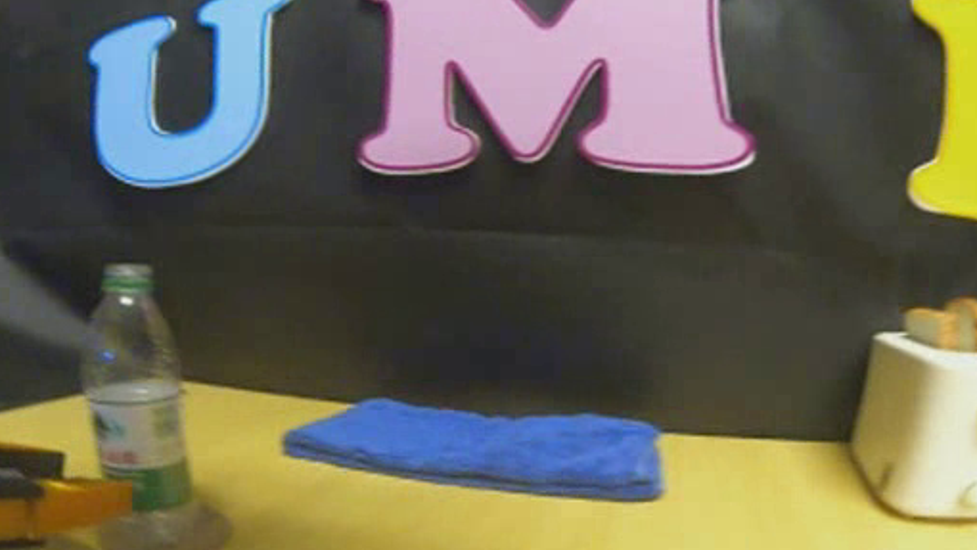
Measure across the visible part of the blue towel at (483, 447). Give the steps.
Real span ~ 33.8 cm
Edges: (290, 431), (659, 462)
Span in the image = sqrt((659 - 290)**2 + (462 - 431)**2) = 370 px
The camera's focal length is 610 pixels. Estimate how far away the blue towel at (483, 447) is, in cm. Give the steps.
Depth = focal length * real span / span in the image = 610 * 33.8 / 370 = 55.7 cm
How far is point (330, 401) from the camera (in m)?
0.713
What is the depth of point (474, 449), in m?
0.530
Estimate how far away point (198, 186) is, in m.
0.669
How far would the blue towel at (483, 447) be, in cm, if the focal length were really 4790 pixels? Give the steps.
Depth = focal length * real span / span in the image = 4790 * 33.8 / 370 = 437.6 cm
